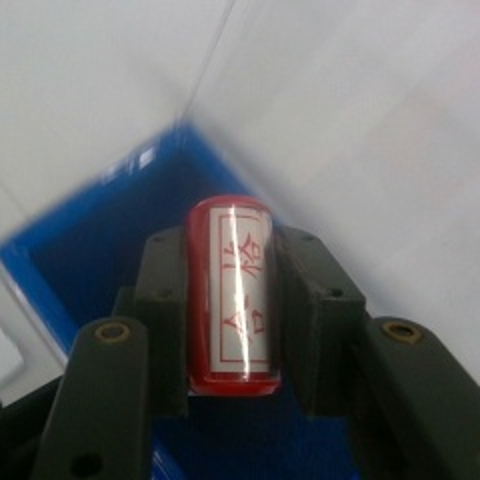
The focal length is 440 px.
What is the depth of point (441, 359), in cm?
6.5
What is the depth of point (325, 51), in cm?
19.2
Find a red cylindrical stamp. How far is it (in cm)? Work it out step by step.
Position in the image: (229, 223)
Endpoints: (231, 196), (234, 394)
Span in pixels = √((234 − 231)² + (394 − 196)²) = 198 px
Actual span ≈ 4.3 cm
Distance from the camera = focal length × actual span / span in pixels = 440 × 4.3 / 198 = 9.6 cm
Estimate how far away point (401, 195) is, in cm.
17.1
